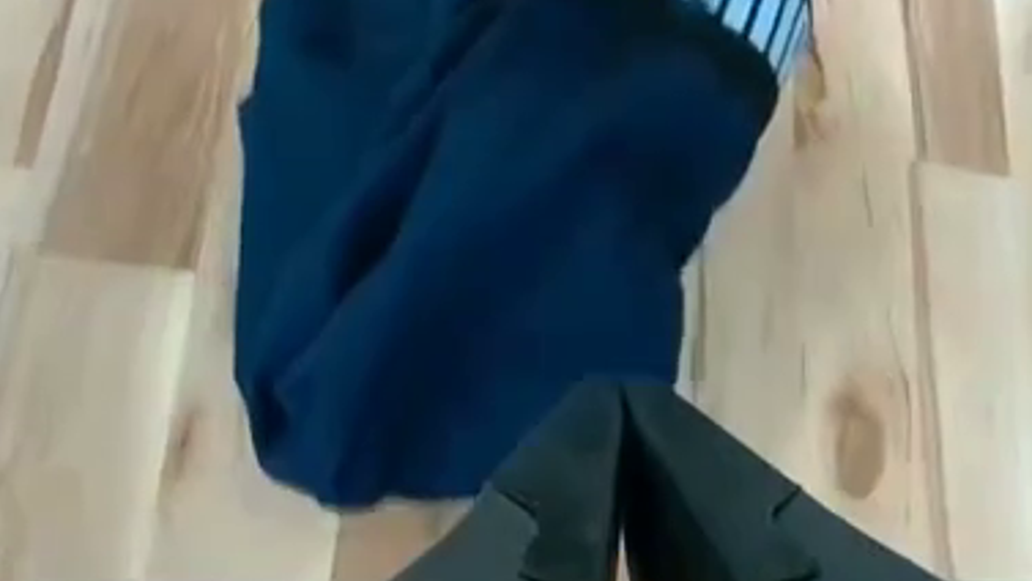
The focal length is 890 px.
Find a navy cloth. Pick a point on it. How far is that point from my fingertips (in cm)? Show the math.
Where the fingertips would meet: at (628, 424), depth ≈ 11.0 cm
Navy cloth: at (505, 119), depth ≈ 20.6 cm
Forward = object depth - fingertip depth = 20.6 - 11.0 = 9.6 cm
Right of the fingertips ≈ -2.0 cm
Down from the fingertips ≈ -5.4 cm
Total distance = √(forward² + right² + down²) = √(9.6² + (-2.0)² + (-5.4)²) = 11.2 cm
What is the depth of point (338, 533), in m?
0.225
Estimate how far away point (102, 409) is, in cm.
21.7
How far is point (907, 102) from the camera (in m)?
0.314
